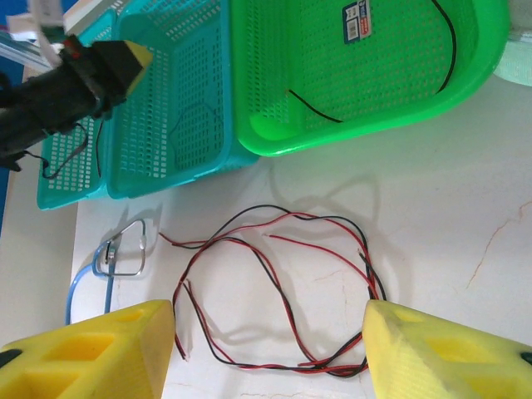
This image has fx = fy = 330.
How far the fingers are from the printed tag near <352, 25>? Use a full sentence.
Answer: Measured from the fingertips, the printed tag near <352, 25> is 42.0 cm away.
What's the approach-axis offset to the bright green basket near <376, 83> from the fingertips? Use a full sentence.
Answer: Only counting the approach direction, the bright green basket near <376, 83> is forward of the fingertip plane by 33.5 cm.
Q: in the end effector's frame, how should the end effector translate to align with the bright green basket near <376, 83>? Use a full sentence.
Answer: Aligning the claw with the bright green basket near <376, 83> in the gripper's own frame takes 12.7 cm right and 2.2 cm up.
